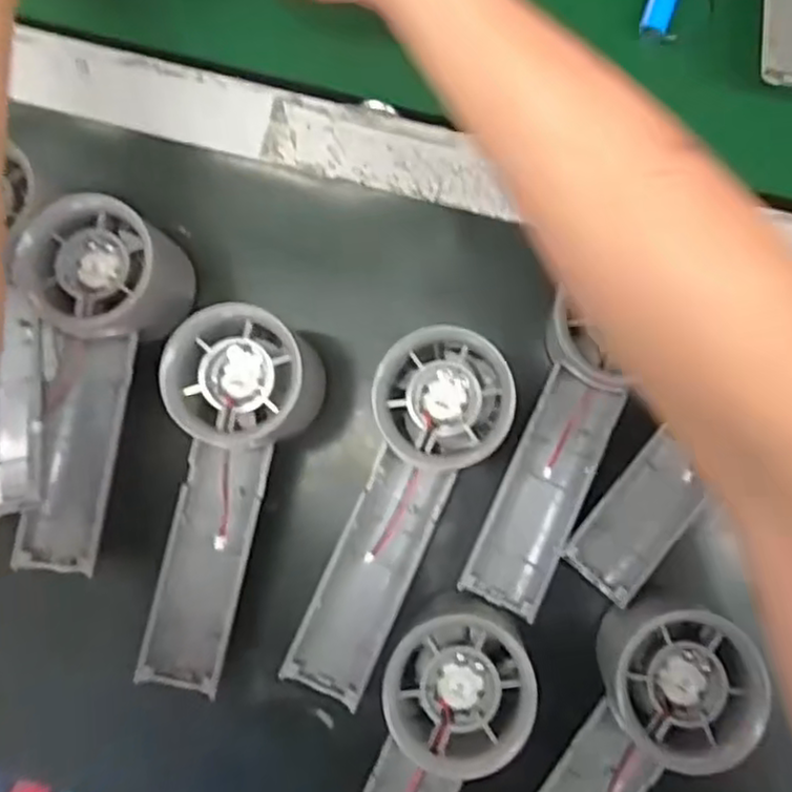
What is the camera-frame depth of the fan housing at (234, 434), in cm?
30.7
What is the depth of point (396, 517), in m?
0.282
